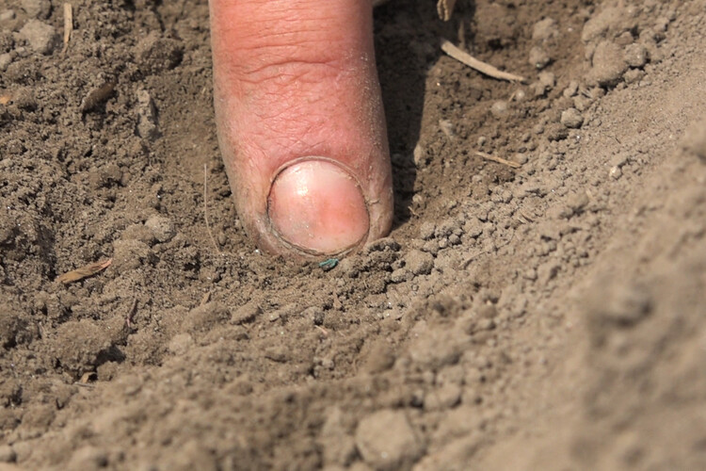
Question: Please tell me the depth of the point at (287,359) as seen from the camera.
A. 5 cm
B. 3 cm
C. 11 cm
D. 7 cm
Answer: C

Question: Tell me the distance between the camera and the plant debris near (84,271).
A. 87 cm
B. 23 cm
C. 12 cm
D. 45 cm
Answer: C

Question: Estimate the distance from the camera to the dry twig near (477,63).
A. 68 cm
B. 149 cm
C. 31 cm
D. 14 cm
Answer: D

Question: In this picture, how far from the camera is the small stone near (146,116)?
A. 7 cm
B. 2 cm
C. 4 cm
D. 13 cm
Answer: D

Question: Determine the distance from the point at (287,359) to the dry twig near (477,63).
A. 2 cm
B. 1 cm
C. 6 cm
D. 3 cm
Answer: C

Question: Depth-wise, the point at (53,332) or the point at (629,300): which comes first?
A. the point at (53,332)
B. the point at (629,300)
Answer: B

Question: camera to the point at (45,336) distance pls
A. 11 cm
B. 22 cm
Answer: A

